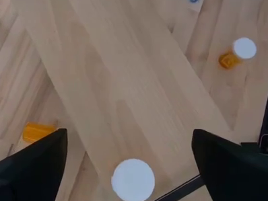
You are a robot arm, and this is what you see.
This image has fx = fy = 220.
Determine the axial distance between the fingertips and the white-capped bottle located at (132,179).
Around 0.092 m.

